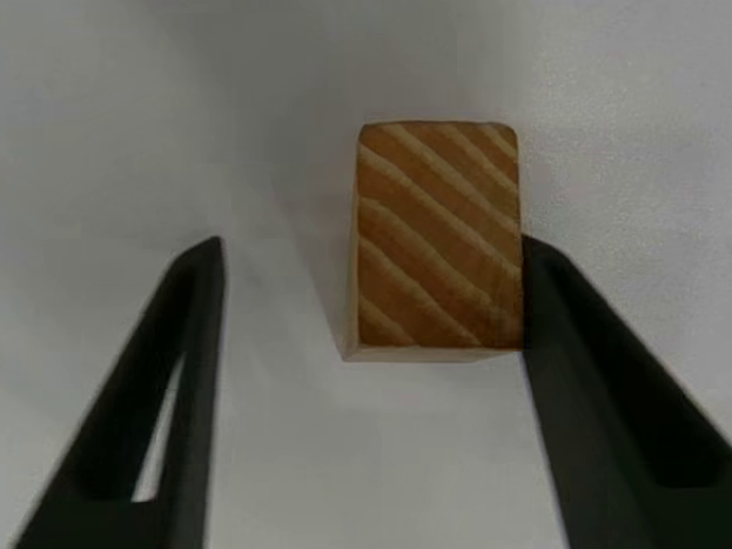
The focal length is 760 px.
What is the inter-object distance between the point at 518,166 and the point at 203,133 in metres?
0.049

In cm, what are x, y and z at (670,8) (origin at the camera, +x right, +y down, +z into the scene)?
(4.4, -3.9, 11.4)

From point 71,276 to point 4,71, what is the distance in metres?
0.037

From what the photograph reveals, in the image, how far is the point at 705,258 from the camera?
5.52 inches

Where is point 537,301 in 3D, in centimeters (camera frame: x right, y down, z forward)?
(2.6, 0.4, 11.9)

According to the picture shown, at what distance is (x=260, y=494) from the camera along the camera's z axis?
0.167 meters

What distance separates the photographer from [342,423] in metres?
0.156

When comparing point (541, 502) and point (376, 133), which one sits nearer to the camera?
point (376, 133)

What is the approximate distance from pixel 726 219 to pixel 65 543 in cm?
11.7

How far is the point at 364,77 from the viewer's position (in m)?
0.116

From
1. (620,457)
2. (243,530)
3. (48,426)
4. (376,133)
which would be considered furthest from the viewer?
(243,530)

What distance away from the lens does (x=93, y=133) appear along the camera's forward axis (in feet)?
0.383

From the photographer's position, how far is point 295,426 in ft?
0.511

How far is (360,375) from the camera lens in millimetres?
150

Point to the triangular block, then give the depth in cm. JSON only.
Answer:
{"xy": [438, 236], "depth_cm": 11.6}

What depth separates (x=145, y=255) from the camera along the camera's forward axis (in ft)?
0.425

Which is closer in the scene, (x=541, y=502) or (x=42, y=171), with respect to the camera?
(x=42, y=171)

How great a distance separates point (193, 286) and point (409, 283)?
0.111 ft
